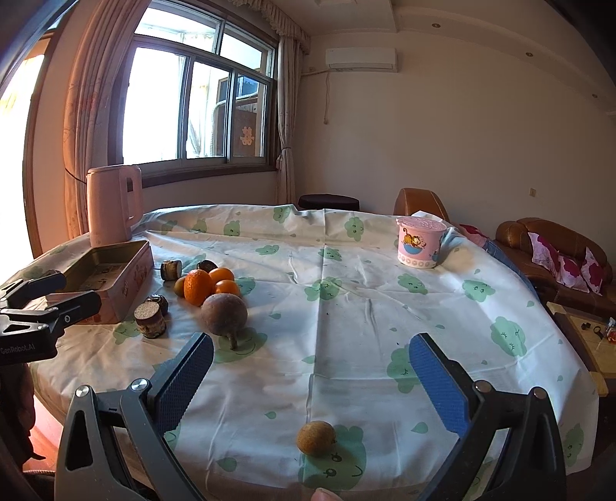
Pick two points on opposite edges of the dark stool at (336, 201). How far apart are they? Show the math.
True span ≈ 57.9 cm
Opposite edges: (298, 200), (359, 203)
Apparent span = √((359 − 298)² + (203 − 200)²) = 61 px
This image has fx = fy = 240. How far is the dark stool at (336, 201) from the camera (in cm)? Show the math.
Distance = focal length × true span / apparent span = 240 × 57.9 / 61 = 227.8 cm
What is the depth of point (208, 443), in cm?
12.1
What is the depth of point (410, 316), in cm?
28.0
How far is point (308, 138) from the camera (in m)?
2.459
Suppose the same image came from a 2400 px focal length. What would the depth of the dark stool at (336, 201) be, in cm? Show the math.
Distance = focal length × true span / apparent span = 2400 × 57.9 / 61 = 2278.0 cm
